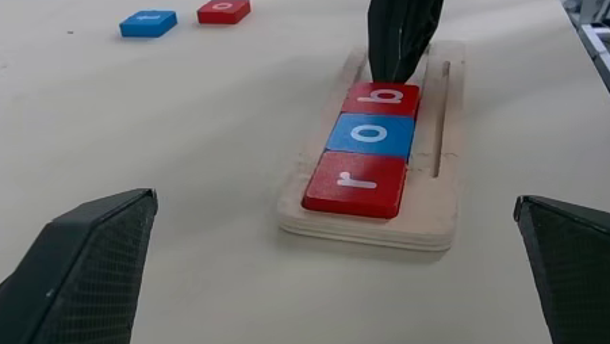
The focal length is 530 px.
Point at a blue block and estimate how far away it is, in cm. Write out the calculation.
Location: (357, 133)
Edge pixels: (333, 129), (411, 138)
Size in the image = √((411 − 333)² + (138 − 129)²) = 79 px
Physical size ≈ 3.0 cm
Distance = focal length × physical size / size in the image = 530 × 3.0 / 79 = 20.1 cm
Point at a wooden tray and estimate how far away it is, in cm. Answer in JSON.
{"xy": [424, 228], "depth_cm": 16.0}
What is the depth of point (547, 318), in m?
0.091
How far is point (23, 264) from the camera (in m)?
0.067
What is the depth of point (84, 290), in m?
0.068
